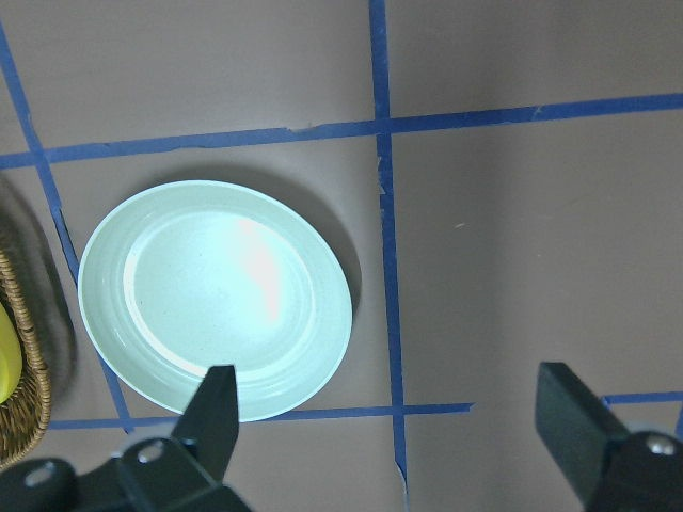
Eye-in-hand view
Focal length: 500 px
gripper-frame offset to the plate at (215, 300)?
Shift 11.8 cm to the left, 4.0 cm down and 21.0 cm forward.
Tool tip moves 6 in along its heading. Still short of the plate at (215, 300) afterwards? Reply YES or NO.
YES
